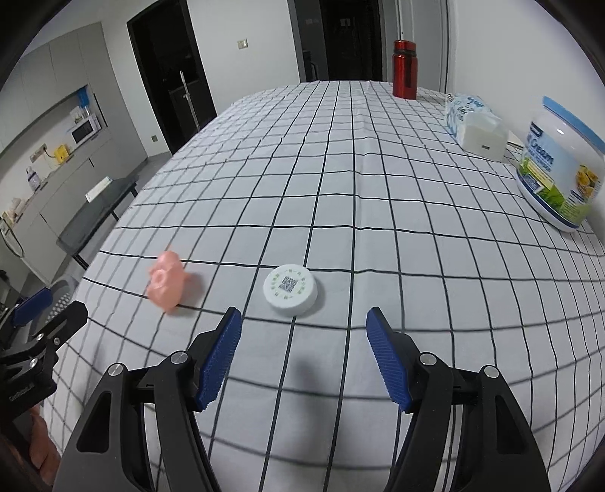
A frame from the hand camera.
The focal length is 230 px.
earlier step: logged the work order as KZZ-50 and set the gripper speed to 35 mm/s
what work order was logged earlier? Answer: KZZ-50
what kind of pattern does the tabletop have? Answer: a grid of dark lines
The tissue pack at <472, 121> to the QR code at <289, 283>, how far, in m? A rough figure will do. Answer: approx. 0.37 meters
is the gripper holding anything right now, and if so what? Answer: nothing, it's open and empty
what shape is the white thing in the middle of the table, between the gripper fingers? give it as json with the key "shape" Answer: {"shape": "round"}
